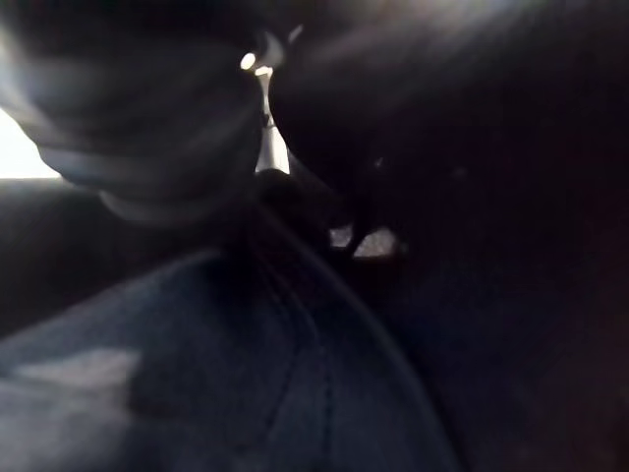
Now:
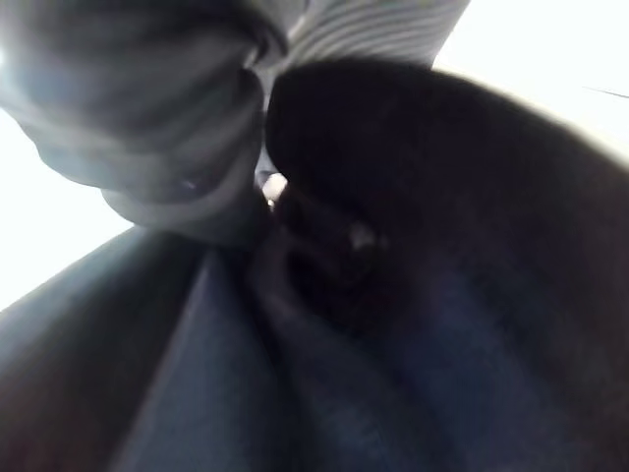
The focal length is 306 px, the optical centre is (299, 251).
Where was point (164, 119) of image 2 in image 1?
moved
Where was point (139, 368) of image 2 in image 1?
on the gripper
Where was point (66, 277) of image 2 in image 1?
moved
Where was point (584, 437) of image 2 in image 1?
on the gripper
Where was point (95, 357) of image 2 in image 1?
on the gripper
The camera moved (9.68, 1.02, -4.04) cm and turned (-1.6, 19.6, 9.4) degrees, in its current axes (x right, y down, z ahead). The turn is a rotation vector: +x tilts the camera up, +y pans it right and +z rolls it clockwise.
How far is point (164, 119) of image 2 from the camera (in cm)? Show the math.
In image 1: it moved, so can't triangulate
Depth by eye ≈ 7.3 cm
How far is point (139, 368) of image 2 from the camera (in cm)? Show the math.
In image 1: it moves with the camera, so can't triangulate
Depth by eye ≈ 6.6 cm
